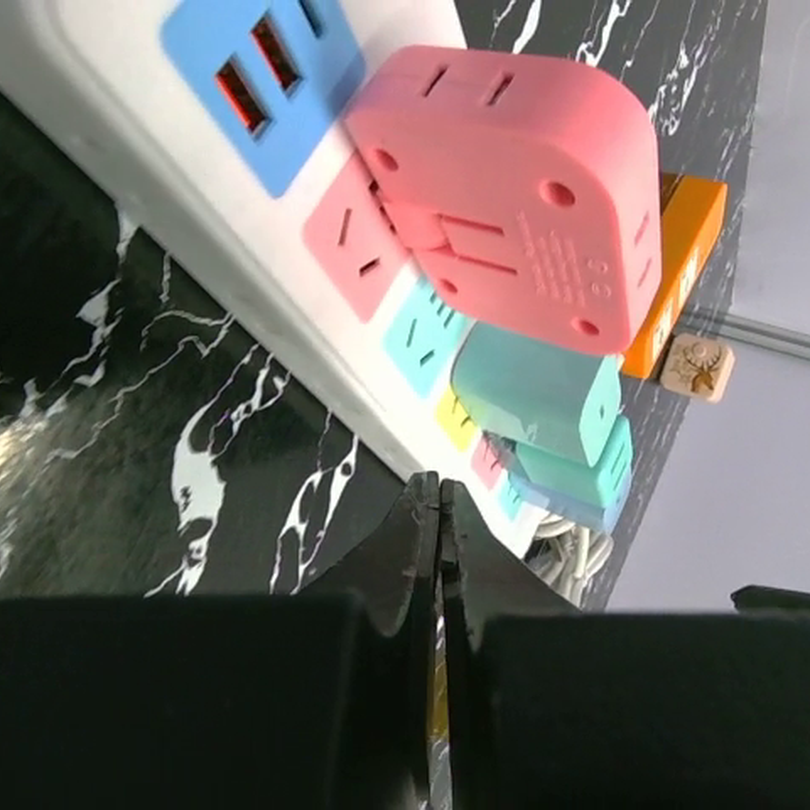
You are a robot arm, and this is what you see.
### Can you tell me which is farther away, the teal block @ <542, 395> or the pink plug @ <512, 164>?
The teal block

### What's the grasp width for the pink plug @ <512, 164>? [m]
~0.054 meters

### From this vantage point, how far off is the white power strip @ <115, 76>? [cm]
~8.6 centimeters

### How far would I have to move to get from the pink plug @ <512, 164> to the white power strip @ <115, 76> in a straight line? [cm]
~5.8 centimeters

